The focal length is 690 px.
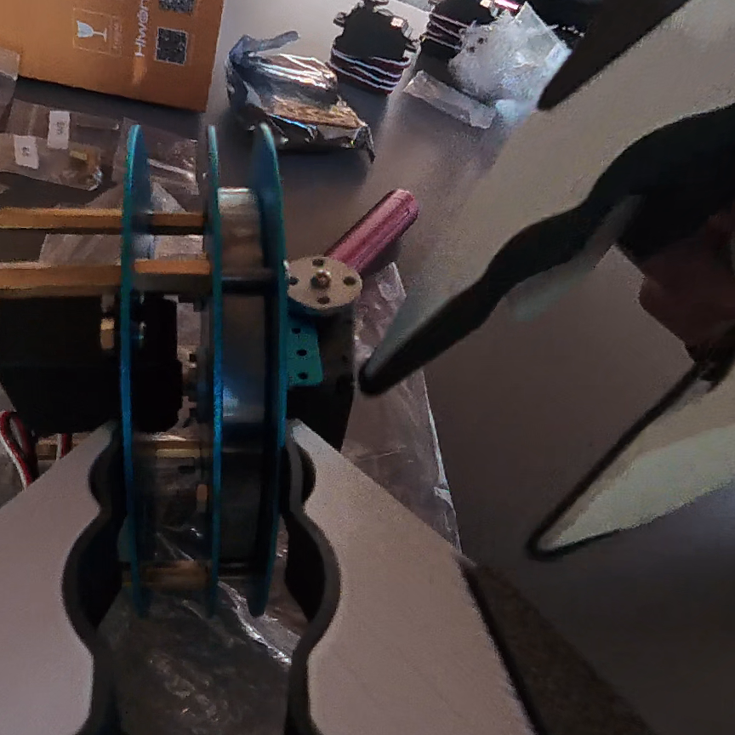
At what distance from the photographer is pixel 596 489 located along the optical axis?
12.9 centimetres

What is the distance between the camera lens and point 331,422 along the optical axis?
6.61 inches

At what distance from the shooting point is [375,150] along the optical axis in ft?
1.46

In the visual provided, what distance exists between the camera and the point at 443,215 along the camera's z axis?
415mm

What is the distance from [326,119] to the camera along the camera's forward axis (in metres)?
0.41

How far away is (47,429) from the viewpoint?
0.14 m

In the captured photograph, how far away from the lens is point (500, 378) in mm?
328

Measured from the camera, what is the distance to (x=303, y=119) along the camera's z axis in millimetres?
395
